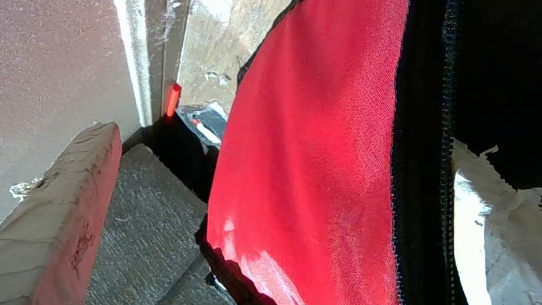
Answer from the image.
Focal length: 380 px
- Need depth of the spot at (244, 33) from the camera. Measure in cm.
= 36.2
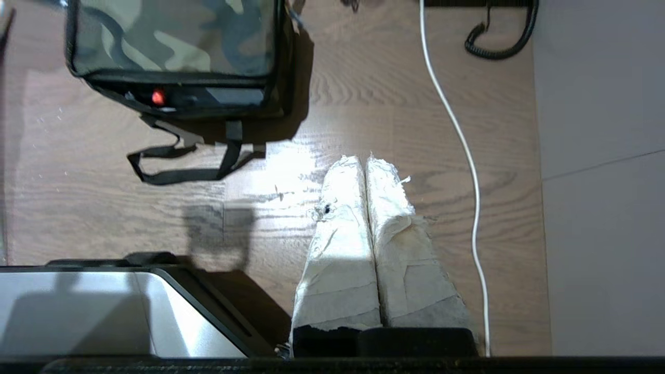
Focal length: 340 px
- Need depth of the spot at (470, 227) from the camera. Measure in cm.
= 62.4
